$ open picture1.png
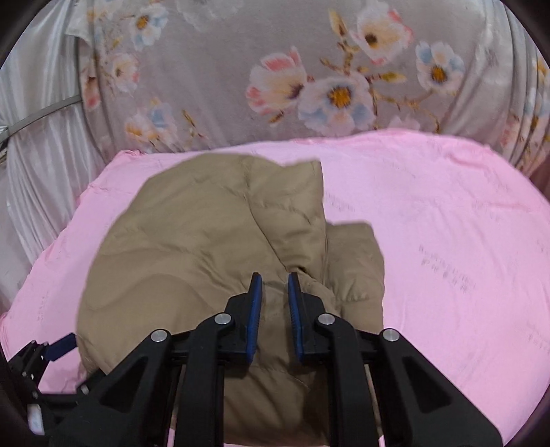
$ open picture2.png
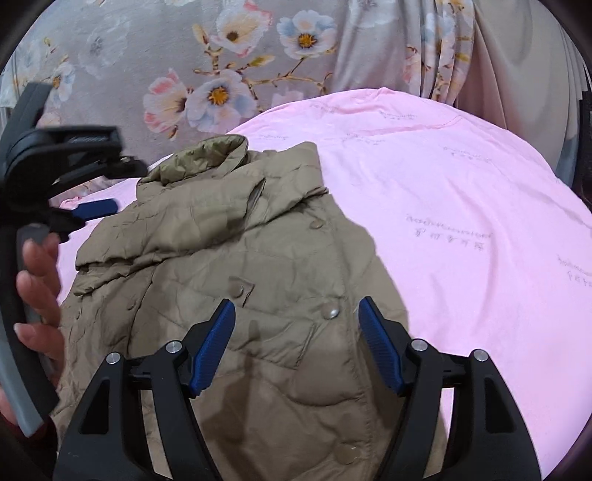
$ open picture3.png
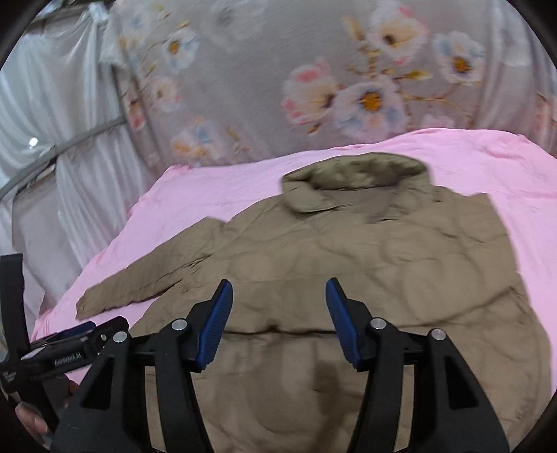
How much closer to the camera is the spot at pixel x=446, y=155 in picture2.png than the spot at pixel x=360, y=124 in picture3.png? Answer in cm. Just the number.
23.6
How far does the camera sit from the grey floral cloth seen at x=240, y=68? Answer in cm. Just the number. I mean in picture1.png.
45.4
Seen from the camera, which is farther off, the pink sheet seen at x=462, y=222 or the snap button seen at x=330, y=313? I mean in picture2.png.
pink sheet
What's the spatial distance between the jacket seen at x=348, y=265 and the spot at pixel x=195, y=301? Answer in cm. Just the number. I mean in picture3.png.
19.3
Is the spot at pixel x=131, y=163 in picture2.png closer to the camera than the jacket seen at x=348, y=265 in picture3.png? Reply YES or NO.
YES
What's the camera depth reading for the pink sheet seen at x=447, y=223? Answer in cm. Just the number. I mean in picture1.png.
26.2
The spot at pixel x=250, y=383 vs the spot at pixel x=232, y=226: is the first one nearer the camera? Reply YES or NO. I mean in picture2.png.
YES
